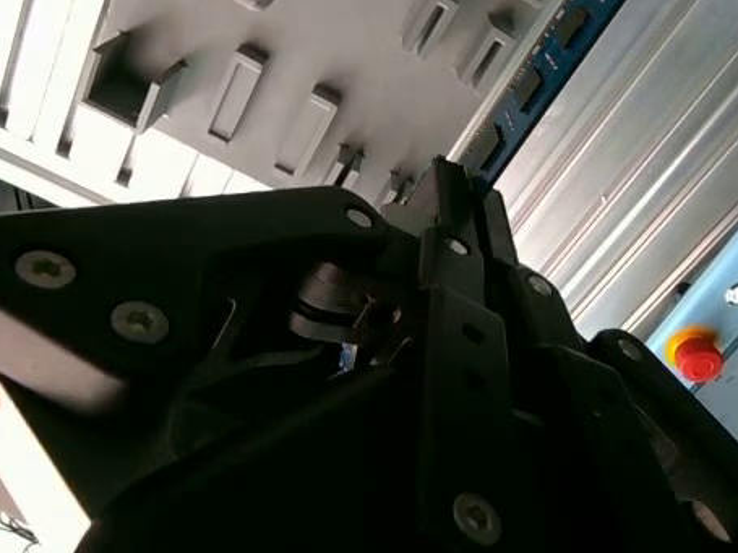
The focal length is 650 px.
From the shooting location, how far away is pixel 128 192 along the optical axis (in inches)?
17.02

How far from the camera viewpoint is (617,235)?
421 mm

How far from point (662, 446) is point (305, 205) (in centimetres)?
7.4

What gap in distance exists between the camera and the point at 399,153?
39.4 cm

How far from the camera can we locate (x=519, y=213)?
417 millimetres

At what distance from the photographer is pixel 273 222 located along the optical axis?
106 mm

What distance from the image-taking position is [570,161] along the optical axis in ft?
1.292

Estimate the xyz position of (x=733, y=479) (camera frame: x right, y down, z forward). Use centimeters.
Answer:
(5.7, 3.2, 9.7)

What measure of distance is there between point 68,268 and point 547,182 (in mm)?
360

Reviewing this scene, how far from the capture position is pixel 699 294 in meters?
0.397

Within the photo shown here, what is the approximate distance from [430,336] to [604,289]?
384 mm

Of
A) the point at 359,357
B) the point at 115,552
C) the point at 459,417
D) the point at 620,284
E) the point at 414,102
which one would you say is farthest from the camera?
the point at 620,284

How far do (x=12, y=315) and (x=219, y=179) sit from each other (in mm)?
359

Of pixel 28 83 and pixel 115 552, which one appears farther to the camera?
pixel 28 83

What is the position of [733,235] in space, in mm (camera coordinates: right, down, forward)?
(226, -25, 380)

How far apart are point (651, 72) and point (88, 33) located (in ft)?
1.073

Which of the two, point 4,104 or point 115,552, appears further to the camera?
point 4,104

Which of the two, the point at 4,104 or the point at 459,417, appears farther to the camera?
the point at 4,104

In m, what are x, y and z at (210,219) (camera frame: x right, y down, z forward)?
(-0.024, -0.009, 0.101)

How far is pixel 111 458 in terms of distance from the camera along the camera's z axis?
0.245ft

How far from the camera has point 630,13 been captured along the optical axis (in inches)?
13.49

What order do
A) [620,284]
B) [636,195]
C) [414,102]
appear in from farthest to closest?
[620,284] → [636,195] → [414,102]
